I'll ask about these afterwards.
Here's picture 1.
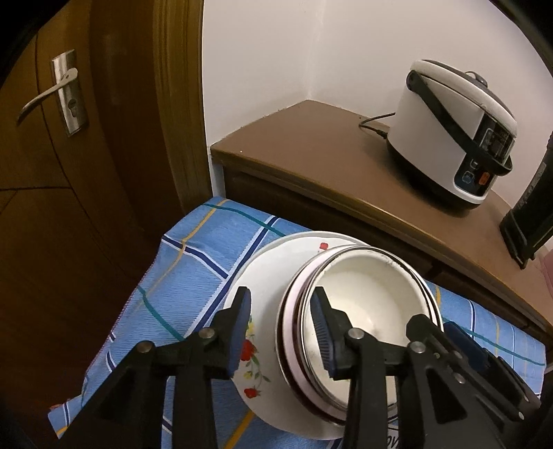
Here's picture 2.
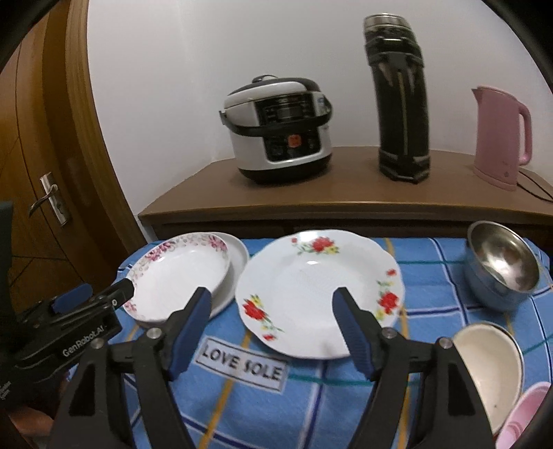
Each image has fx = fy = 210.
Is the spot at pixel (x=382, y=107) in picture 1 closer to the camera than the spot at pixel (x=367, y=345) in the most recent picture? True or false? false
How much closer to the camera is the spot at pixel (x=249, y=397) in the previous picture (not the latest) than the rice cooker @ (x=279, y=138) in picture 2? 228 millimeters
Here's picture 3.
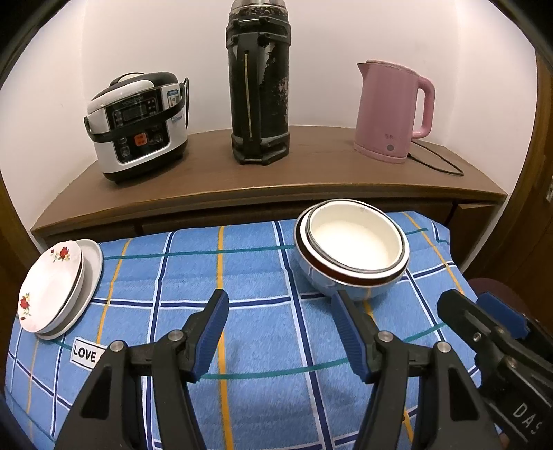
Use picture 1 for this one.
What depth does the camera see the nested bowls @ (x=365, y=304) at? 154 millimeters
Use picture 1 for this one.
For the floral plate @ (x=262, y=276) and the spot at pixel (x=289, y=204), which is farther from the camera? the spot at pixel (x=289, y=204)
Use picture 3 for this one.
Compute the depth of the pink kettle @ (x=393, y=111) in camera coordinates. 345 millimeters
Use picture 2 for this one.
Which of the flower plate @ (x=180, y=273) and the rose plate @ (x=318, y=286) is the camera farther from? the flower plate
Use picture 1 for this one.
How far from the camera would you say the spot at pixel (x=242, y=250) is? 226 millimeters
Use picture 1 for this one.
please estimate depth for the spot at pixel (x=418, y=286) 131 millimeters
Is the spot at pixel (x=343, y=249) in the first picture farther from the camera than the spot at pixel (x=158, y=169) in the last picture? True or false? false
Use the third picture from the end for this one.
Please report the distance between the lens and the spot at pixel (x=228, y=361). 66 millimeters
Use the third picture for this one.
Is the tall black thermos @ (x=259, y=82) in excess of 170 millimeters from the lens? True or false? true
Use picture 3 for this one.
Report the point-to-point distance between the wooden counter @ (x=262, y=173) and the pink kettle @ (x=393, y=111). 318 millimeters
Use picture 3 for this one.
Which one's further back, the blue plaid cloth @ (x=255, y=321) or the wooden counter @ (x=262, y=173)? the wooden counter
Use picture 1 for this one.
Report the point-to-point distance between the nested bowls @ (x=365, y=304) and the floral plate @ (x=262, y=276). 88 millimeters
